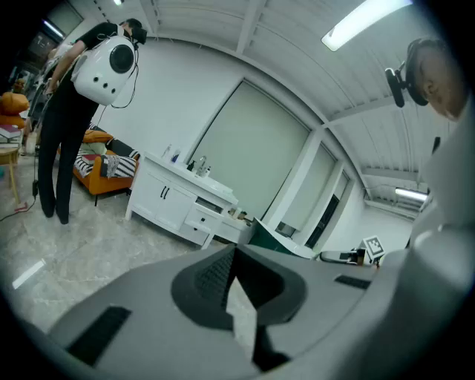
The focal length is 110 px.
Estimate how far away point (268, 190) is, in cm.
191.2
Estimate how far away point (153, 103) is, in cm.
113.1
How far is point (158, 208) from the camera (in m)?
0.979
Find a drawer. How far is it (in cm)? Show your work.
Position in the image: (200, 218)
Endpoints: (189, 212), (217, 226)
Span in pixels = sqrt((217 - 189)^2 + (226 - 212)^2) = 31 px
Actual span ≈ 27.3 cm
Distance = focal length * actual span / span in pixels = 110 * 27.3 / 31 = 96.9 cm
